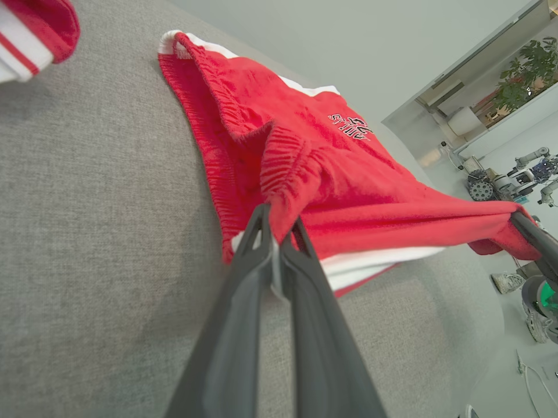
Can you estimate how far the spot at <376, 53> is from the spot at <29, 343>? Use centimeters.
88.8
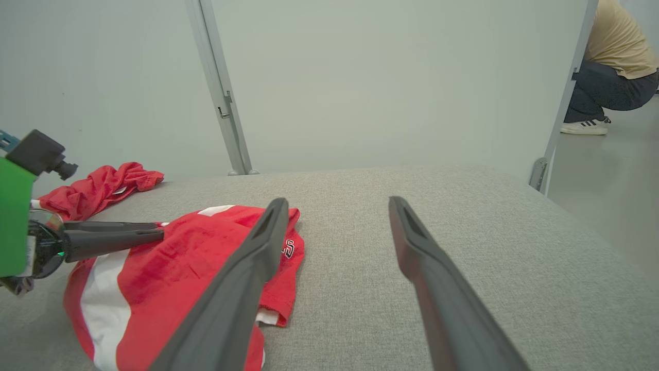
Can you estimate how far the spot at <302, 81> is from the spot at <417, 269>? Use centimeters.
69.5
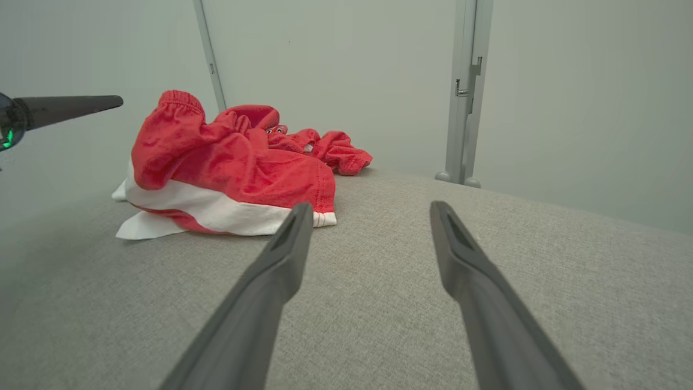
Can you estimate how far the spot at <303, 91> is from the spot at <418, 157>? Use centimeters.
39.4
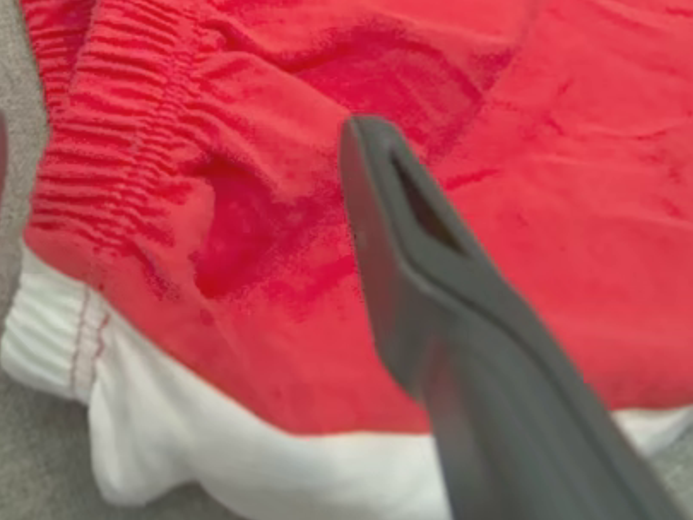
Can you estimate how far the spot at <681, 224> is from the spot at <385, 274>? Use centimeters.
12.8
